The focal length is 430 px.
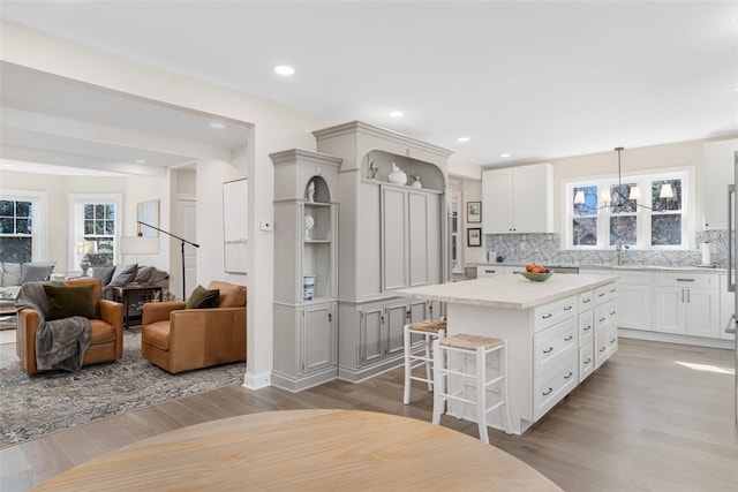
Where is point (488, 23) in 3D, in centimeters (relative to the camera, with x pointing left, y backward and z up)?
(-74, -269, 138)

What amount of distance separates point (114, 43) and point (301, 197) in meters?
1.72

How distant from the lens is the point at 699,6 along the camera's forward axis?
99.7 inches

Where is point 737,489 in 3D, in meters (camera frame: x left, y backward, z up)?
(-1.88, -2.21, -1.24)

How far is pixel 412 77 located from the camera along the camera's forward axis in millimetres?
3547

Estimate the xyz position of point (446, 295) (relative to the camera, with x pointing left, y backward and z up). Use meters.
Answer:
(-0.53, -2.93, -0.34)

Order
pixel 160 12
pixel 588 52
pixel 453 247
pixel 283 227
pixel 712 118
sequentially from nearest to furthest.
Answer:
pixel 160 12
pixel 588 52
pixel 283 227
pixel 712 118
pixel 453 247

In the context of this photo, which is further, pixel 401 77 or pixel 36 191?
pixel 36 191

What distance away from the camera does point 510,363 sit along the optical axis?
113 inches

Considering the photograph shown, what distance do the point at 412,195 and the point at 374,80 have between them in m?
1.52

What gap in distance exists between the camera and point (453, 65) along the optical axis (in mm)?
3303

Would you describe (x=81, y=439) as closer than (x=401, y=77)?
Yes

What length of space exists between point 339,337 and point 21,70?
10.2 feet

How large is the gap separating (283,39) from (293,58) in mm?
282

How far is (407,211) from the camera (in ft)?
15.5

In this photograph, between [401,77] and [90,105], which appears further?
[90,105]

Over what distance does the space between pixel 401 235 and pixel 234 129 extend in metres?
2.29

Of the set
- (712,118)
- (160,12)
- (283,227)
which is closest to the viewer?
(160,12)

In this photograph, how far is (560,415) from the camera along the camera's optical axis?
3152 mm

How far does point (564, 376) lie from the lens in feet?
10.6

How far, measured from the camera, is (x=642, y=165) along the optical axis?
6.00 metres

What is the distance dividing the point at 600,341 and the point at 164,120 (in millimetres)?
4973

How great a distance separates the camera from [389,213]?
4480 mm
